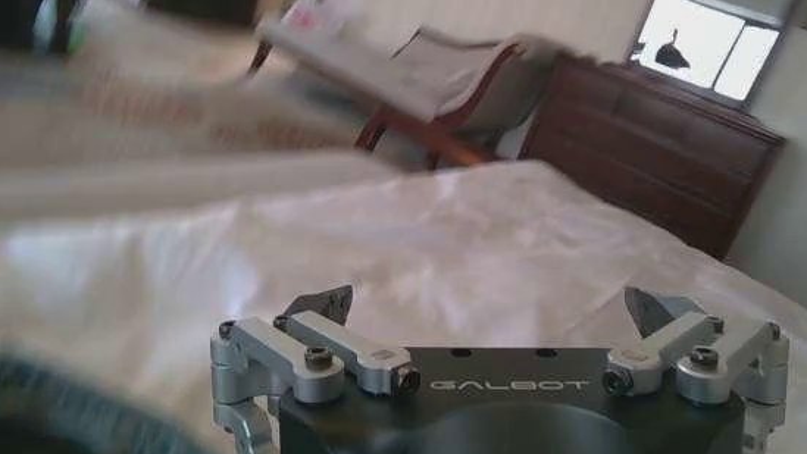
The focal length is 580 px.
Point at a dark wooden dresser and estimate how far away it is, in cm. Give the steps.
Position in the image: (663, 153)
Opposite edges: (547, 94), (755, 198)
Apparent size = sqrt((755 - 547)^2 + (198 - 94)^2) = 233 px
Real size: about 112.6 cm
Distance from the camera = focal length * real size / apparent size = 580 * 112.6 / 233 = 280.3 cm
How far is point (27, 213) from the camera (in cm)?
91.3
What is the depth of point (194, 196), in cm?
113.9
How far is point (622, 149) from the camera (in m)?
2.90
